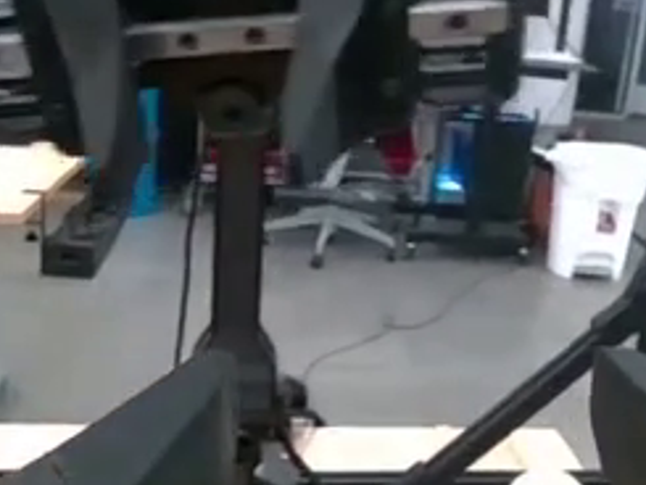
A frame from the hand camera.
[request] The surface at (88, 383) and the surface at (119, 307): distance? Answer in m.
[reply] 0.64
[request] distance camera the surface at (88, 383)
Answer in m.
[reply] 2.75
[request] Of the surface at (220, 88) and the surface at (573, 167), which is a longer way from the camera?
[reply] surface at (573, 167)
